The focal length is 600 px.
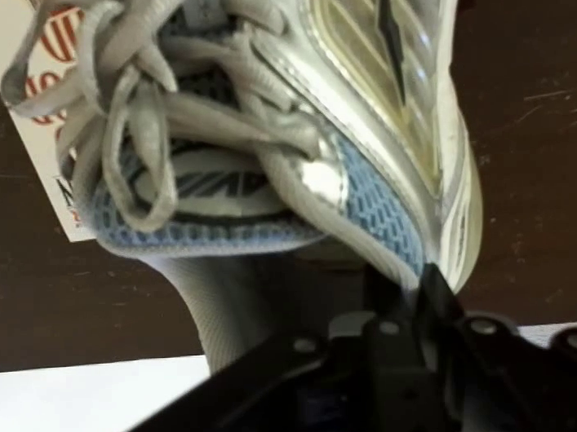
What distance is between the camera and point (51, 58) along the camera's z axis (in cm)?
26.7

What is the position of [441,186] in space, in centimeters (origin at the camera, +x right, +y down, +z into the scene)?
(4.0, -0.8, 15.7)

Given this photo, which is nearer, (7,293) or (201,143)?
(201,143)

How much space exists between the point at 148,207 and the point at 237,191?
0.75 inches

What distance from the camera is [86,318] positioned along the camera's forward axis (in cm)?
41.0

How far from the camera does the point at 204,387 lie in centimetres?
10.6

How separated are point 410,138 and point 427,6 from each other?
3.2 centimetres

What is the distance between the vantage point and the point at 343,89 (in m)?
0.13

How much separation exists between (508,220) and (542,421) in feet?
0.83

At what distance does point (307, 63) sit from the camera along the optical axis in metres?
0.13

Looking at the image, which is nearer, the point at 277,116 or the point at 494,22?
the point at 277,116

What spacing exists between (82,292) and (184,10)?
311mm

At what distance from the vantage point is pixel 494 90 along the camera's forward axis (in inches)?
11.47

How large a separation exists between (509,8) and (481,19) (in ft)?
0.04

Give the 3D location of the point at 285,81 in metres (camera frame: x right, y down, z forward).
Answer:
(-0.001, -0.029, 0.128)

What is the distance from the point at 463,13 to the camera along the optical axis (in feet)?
0.90

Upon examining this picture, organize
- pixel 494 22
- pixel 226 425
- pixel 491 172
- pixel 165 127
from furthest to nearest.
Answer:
1. pixel 491 172
2. pixel 494 22
3. pixel 165 127
4. pixel 226 425

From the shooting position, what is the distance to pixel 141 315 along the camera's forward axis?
0.40m

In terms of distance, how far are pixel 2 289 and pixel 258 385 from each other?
1.156 ft

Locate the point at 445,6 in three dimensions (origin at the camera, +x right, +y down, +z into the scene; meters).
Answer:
(0.039, -0.052, 0.150)

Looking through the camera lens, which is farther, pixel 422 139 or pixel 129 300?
pixel 129 300

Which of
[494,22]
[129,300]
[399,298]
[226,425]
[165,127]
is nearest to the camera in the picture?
[226,425]

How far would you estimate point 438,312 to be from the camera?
0.463 feet
